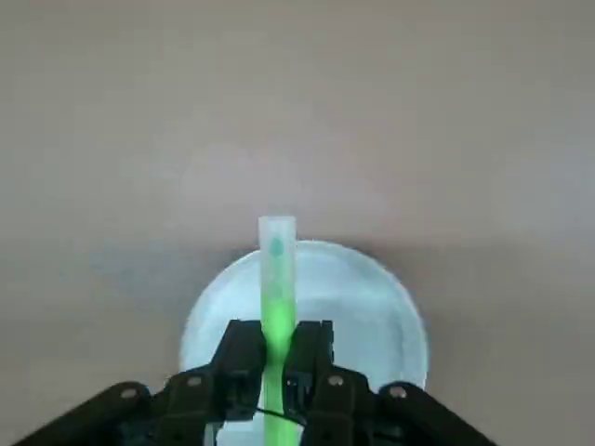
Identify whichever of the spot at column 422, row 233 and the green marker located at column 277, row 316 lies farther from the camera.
the spot at column 422, row 233

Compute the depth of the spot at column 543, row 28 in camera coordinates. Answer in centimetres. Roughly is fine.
29 cm

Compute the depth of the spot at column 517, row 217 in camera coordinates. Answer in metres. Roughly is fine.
0.29 m

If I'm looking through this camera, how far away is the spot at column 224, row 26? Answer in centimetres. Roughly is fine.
29 cm

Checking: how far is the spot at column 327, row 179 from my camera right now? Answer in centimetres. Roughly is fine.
29 cm

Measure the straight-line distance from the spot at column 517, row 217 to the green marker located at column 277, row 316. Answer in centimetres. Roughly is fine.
25 cm

